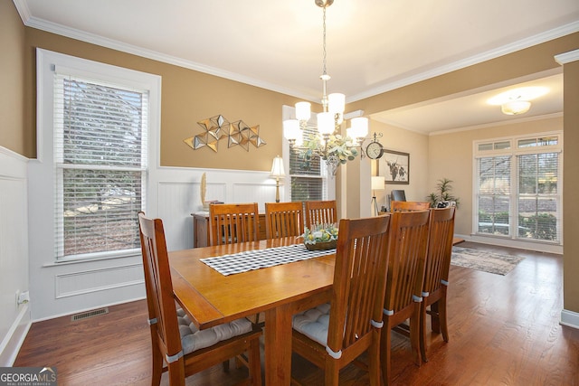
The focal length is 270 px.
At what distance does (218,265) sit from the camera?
164 cm

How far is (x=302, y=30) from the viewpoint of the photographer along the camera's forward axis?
2.52 meters

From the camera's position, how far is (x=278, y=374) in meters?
1.23

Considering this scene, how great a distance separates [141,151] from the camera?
2.97 m

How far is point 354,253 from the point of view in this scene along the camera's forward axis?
1386 millimetres

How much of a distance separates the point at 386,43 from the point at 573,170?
2.07m

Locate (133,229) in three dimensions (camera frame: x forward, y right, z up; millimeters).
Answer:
(2949, -1708, -396)

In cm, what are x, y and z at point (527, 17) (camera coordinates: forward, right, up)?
(232, 205, 151)

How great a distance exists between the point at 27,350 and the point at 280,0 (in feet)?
10.8

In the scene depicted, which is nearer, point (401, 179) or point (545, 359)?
point (545, 359)

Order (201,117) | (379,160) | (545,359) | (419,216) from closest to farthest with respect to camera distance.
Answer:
(419,216), (545,359), (201,117), (379,160)

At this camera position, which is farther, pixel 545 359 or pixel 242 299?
pixel 545 359

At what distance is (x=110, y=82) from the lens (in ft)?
9.07

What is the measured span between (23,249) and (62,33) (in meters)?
1.99

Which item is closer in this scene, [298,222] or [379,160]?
[298,222]

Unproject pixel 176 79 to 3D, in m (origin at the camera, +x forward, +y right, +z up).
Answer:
(3.16, -1.32, 1.34)

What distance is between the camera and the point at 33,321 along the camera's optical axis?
7.89 feet

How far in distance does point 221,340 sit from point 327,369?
0.53 m

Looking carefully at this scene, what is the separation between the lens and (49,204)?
2.49 metres

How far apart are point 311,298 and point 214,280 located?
503 mm

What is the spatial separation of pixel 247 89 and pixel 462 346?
3627mm

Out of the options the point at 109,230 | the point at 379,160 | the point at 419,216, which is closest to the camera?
the point at 419,216

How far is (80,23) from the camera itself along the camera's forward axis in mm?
2447
